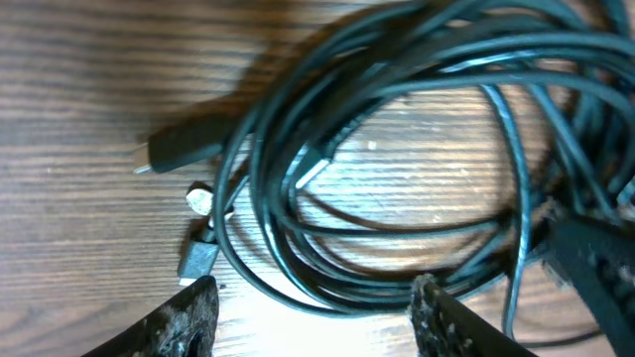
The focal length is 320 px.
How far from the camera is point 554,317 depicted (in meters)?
0.196

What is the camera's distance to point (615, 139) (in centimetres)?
11.2

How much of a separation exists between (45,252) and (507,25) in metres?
0.176

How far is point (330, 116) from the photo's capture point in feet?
0.299

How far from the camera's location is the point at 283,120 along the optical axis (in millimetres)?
95

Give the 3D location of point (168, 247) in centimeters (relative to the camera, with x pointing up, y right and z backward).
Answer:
(-2.7, -6.0, -12.9)

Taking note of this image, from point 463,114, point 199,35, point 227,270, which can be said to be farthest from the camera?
point 227,270

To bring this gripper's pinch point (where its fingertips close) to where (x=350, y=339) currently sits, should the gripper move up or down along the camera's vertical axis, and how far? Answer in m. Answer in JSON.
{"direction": "down", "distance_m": 0.060}

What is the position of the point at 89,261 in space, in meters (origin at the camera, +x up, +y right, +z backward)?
(-0.033, -0.092, -0.129)

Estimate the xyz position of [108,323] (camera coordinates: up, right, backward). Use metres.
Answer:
(-0.070, -0.102, -0.155)

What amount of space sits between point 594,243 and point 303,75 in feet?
0.355

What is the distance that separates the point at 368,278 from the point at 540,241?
7.8cm

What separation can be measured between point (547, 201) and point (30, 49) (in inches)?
7.12

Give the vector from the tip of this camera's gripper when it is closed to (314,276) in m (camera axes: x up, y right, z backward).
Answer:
(-0.008, -0.001, -0.043)

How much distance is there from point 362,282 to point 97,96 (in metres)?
0.123

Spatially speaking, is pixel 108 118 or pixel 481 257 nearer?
pixel 108 118

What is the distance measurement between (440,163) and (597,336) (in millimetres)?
210

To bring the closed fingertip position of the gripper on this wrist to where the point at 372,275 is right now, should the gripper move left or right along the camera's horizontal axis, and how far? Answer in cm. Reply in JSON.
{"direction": "right", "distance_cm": 2.7}

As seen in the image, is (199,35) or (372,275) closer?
(199,35)

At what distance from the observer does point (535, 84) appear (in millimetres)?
100

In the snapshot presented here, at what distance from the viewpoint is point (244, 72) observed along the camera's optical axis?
0.092 metres

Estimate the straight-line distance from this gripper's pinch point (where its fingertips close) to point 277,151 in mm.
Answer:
44

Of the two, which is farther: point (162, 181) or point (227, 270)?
point (227, 270)

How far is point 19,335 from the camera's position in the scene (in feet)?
0.501

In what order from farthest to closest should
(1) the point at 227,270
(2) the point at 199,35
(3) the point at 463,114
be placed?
(1) the point at 227,270
(3) the point at 463,114
(2) the point at 199,35

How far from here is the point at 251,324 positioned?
0.549 feet

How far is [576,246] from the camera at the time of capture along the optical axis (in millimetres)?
111
